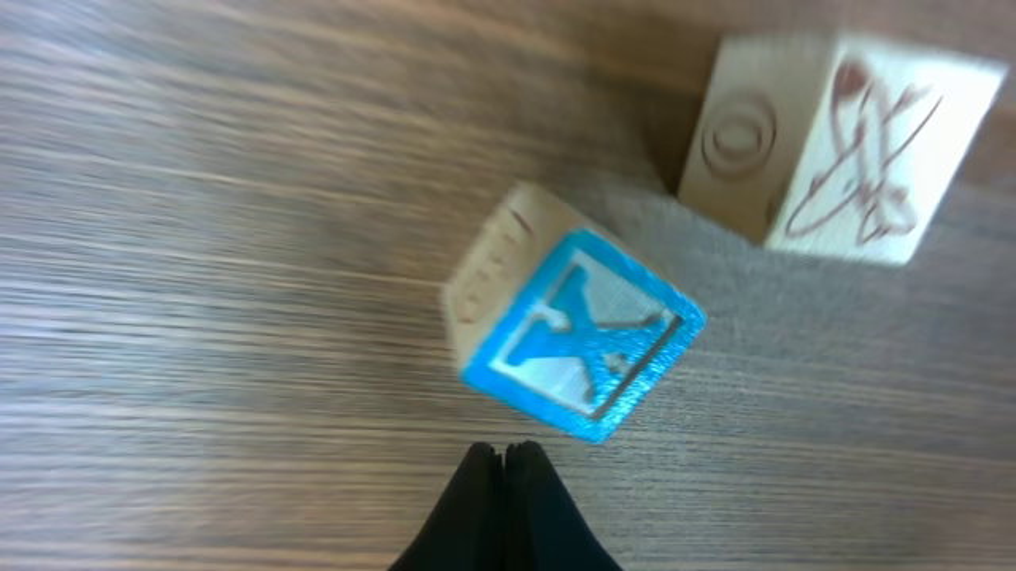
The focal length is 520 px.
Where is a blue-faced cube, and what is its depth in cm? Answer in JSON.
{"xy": [573, 327], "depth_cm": 7.6}
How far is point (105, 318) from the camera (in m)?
0.094
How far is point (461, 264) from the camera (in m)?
0.102
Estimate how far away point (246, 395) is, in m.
0.105
